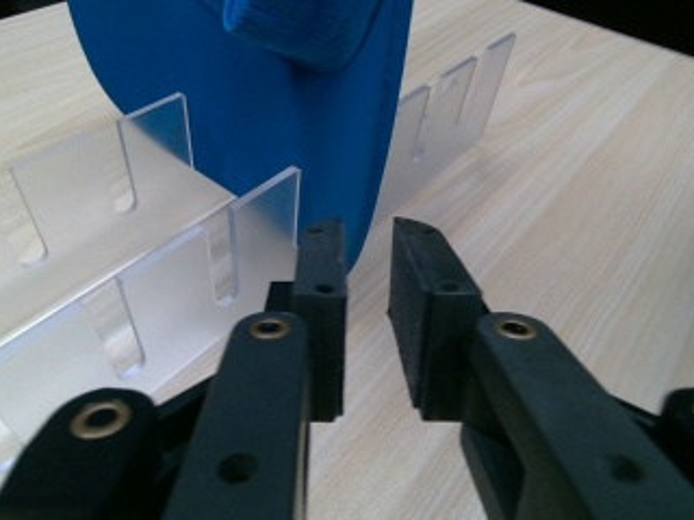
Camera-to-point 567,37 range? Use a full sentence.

Relative to the camera, point 567,37 sits at a depth of 39.7 cm.

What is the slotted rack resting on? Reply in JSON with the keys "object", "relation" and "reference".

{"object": "slotted rack", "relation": "on", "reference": "table"}

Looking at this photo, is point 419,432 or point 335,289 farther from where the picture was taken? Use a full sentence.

Out of point 419,432 and point 335,289, the one further from the camera is point 419,432.

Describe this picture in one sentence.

A black two-fingered gripper points toward a blue item standing in a clear slotted rack on a light wood-grain surface.

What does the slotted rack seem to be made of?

Clear plastic, probably acrylic

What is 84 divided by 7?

84 divided by 7 is 12.

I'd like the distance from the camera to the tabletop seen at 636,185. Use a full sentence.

By my estimate, the tabletop seen at 636,185 is 27.1 cm from the camera.

